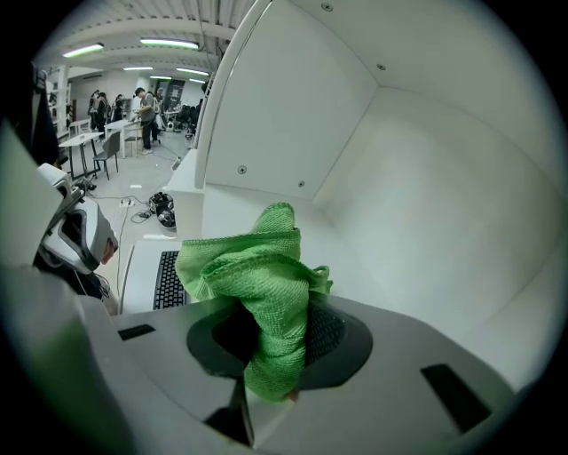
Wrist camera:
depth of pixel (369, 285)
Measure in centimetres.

20 cm

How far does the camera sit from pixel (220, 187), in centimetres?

20 cm

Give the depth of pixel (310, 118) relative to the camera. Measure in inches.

7 in

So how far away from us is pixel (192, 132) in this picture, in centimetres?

304 cm

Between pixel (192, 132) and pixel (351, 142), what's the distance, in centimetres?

476 cm

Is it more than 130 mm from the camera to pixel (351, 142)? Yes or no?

yes

